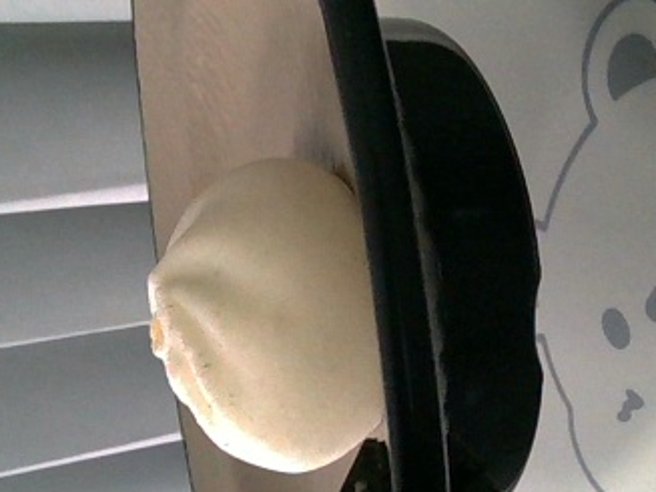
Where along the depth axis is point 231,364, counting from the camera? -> The depth is 14 cm.
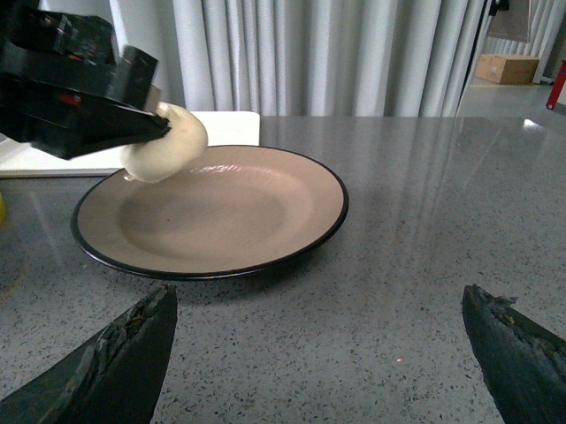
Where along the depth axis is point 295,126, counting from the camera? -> The depth is 64 cm.
